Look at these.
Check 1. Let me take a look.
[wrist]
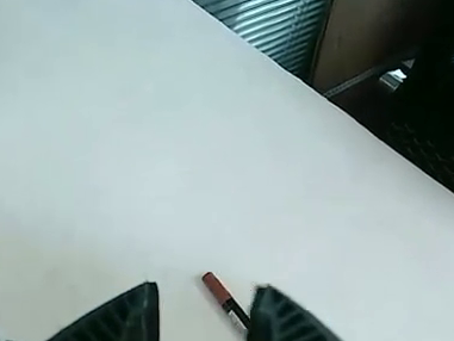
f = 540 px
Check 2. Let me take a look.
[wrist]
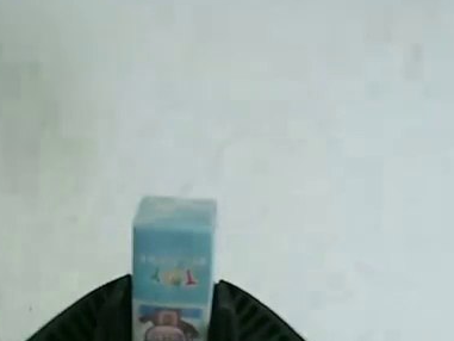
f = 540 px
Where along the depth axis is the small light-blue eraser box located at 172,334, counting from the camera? 4.7 inches
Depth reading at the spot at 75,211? 9.8 inches
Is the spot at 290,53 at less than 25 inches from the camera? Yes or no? Yes
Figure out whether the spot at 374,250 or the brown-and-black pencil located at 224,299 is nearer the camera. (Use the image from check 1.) The brown-and-black pencil located at 224,299
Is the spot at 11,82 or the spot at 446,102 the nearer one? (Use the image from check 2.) The spot at 11,82
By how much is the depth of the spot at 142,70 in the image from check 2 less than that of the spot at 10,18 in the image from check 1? 11.5 inches
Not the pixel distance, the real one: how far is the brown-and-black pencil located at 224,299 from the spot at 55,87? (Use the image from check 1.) 10.4 inches
